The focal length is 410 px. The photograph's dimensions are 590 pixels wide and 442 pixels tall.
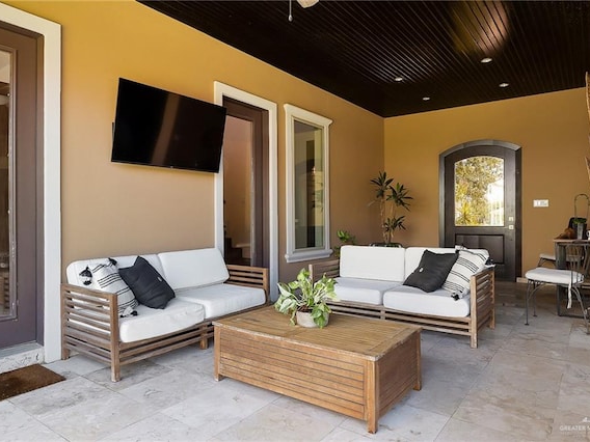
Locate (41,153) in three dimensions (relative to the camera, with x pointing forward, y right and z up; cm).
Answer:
(320, -200, 53)

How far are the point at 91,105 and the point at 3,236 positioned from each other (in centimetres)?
128

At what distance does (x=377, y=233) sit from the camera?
8.01 m

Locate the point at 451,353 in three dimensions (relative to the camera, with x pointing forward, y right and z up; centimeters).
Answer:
(339, 127, -108)

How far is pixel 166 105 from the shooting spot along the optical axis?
3896mm

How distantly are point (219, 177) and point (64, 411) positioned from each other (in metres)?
2.84

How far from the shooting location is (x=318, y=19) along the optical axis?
4.17 m

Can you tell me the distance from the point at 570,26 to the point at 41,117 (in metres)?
5.20

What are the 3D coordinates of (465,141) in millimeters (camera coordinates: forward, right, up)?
(7526, 3089, 1439)

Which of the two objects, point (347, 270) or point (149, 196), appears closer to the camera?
point (149, 196)

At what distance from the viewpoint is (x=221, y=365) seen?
2803 millimetres

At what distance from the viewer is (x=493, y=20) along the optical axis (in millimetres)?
4257

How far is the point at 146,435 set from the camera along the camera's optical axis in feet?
6.94

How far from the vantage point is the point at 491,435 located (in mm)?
2117

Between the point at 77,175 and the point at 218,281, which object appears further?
the point at 218,281

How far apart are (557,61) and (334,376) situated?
5.37 m

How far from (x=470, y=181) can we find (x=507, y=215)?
0.87 meters

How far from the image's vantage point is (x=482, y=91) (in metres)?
6.74

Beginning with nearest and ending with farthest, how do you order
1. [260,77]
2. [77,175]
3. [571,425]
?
[571,425] → [77,175] → [260,77]

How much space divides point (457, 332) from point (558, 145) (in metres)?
4.82

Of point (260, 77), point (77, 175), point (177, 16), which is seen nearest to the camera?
point (77, 175)

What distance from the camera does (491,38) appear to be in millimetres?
4706

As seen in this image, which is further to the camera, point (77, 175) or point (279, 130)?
point (279, 130)
